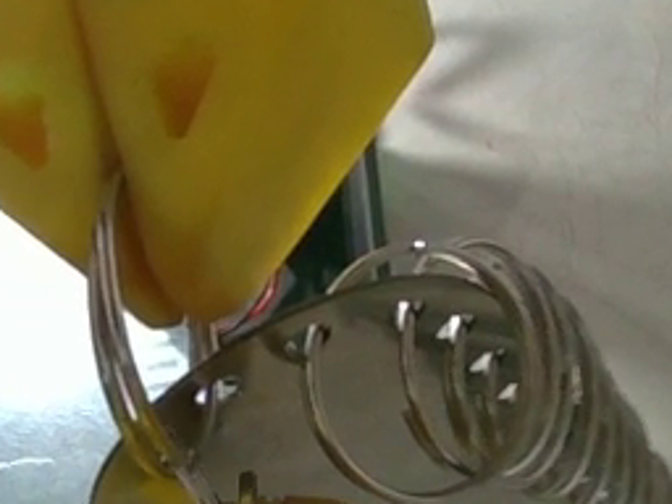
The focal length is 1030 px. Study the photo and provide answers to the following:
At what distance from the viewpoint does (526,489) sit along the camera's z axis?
11.3 centimetres

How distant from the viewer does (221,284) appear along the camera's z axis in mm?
75

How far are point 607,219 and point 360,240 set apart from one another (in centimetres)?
11.3

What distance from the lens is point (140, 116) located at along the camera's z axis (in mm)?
73

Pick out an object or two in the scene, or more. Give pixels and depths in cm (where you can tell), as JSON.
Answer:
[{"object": "flat silvery key", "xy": [339, 468], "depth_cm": 10.0}, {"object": "keyring", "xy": [108, 321]}]

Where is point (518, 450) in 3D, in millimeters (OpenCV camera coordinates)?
(18, 20, 108)

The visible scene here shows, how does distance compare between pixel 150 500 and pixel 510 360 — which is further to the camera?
pixel 510 360

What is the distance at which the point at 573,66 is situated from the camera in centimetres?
51.4

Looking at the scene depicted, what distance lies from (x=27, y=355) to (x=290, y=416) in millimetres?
462

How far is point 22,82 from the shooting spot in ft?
0.240

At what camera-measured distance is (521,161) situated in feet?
1.638

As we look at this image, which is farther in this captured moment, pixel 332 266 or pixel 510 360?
pixel 332 266

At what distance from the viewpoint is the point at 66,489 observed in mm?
488

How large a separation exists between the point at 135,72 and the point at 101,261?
14 millimetres

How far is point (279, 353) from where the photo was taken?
3.89 inches

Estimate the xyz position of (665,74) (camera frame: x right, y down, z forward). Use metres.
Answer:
(0.155, -0.085, 0.498)

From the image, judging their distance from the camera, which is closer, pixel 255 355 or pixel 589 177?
pixel 255 355

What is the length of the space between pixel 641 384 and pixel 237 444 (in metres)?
0.368
